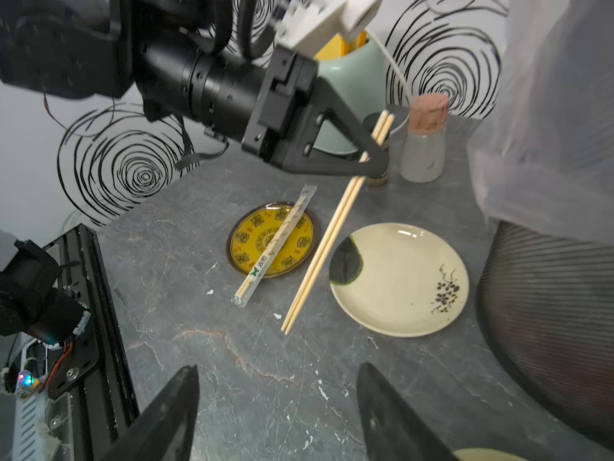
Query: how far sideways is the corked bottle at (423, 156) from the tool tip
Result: 22.0 centimetres right
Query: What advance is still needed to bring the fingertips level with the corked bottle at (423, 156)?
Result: approx. 33.5 centimetres
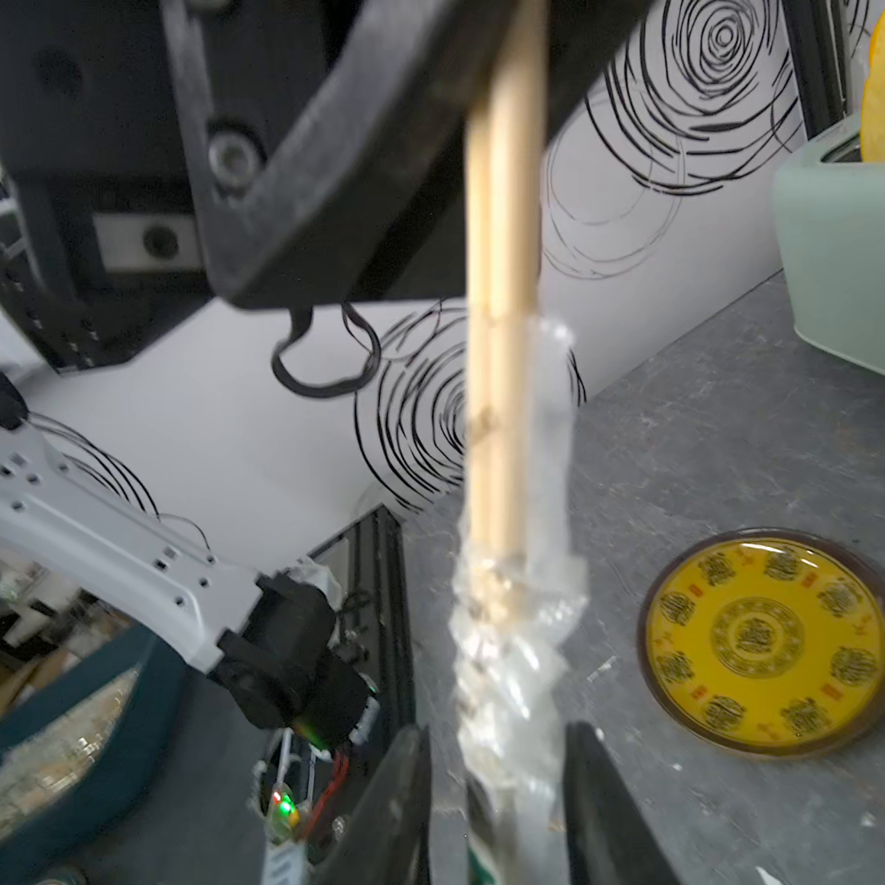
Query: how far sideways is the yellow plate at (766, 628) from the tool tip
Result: 17.3 centimetres right
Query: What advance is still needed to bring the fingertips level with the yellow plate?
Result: approx. 18.9 centimetres
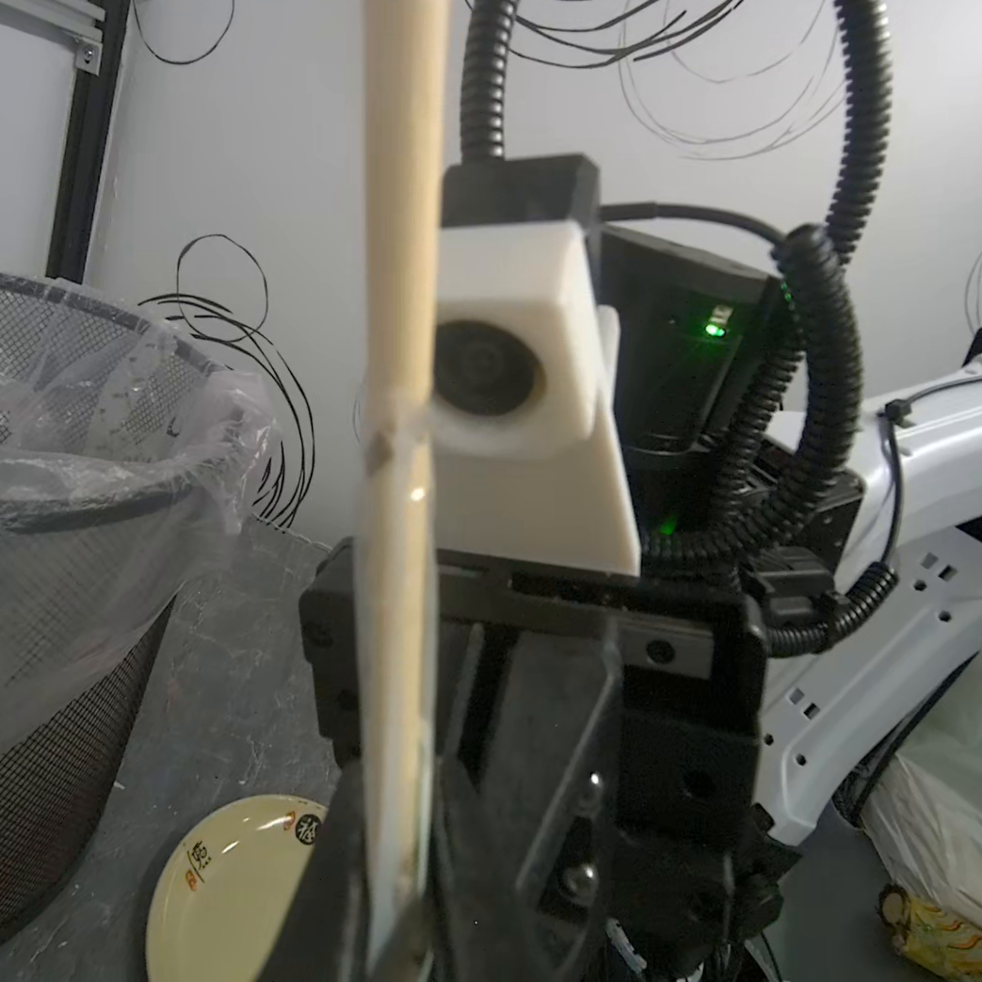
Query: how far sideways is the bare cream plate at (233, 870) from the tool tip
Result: 10.3 centimetres left
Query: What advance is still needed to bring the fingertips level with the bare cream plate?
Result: approx. 16.9 centimetres
